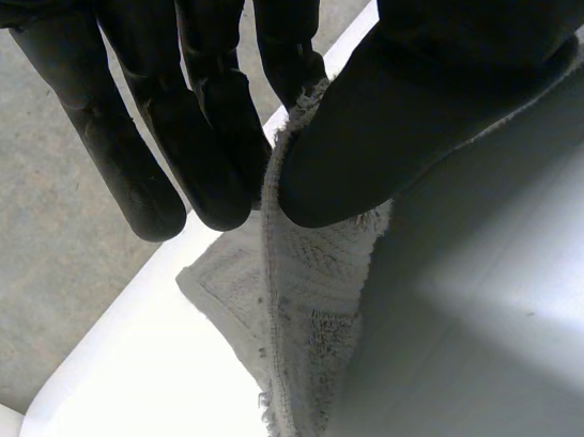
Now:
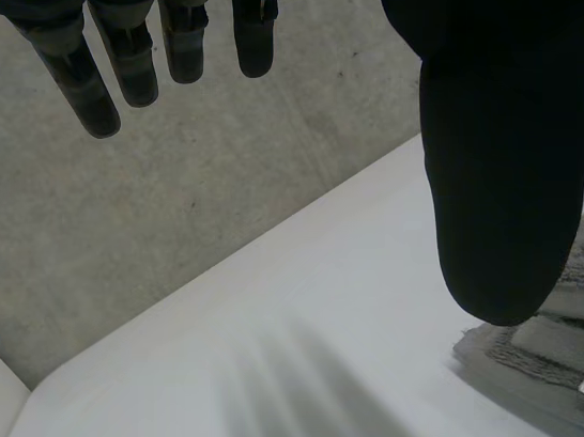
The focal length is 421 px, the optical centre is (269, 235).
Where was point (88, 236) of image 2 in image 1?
[28, 250]
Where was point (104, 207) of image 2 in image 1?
[34, 216]
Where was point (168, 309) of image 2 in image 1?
[131, 294]
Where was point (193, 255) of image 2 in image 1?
[140, 237]
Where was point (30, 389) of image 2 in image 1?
[22, 413]
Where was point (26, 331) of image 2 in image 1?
out of view
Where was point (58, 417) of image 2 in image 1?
[53, 425]
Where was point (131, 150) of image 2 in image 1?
[41, 151]
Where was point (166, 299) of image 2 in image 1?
[127, 287]
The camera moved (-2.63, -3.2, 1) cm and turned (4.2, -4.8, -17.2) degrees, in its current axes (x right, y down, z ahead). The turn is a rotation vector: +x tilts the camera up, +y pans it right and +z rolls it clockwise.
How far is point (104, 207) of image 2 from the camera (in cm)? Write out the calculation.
Match in image 1: (34, 216)
Lens distortion: small
Corrected for the turn = (34, 216) rotated by (-4.2, 4.8, 17.2) degrees = (90, 186)
Shift in y = 186 − 207 = -21 px
Pixels from centre = 186 − 235 = -49 px
Depth = (focal length × move down − pixels from centre × move ahead) ÷ shift = (421 × (-3.2) − (-49) × 1) ÷ (-21) = (-1347.2 − (-49)) ÷ (-21) = -1298.2 ÷ (-21) = 61.8 cm
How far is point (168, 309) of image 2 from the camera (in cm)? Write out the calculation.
Match in image 1: (131, 294)
Lens distortion: small
Corrected for the turn = (131, 294) rotated by (-4.2, 4.8, 17.2) degrees = (152, 286)
Shift in y = 286 − 309 = -23 px
Pixels from centre = 286 − 235 = 51 px
Depth = (focal length × move down − pixels from centre × move ahead) ÷ shift = (421 × (-3.2) − 51 × 1) ÷ (-23) = (-1347.2 − 51) ÷ (-23) = -1398.2 ÷ (-23) = 60.8 cm
